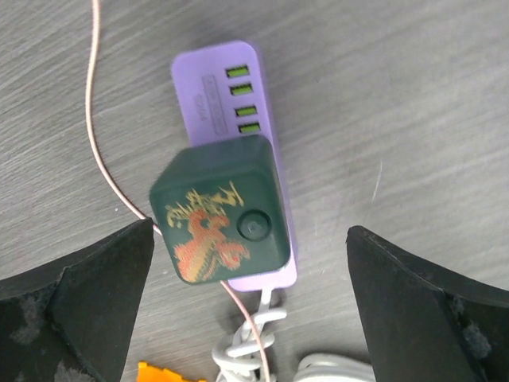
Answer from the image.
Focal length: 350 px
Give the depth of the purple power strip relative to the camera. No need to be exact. 19 cm.
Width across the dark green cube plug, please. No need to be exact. 6 cm.
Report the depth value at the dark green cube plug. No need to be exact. 15 cm.
